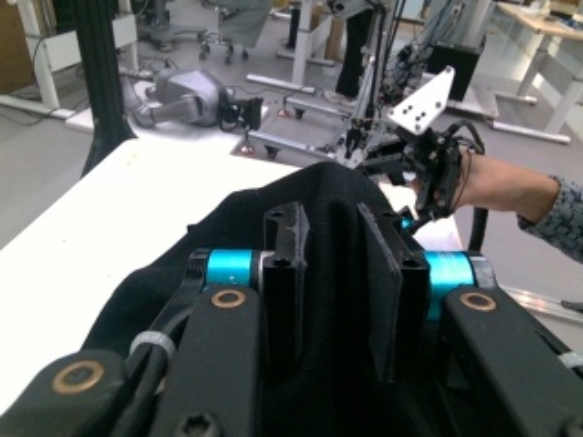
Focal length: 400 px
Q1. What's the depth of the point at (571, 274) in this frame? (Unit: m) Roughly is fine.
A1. Around 1.7 metres.

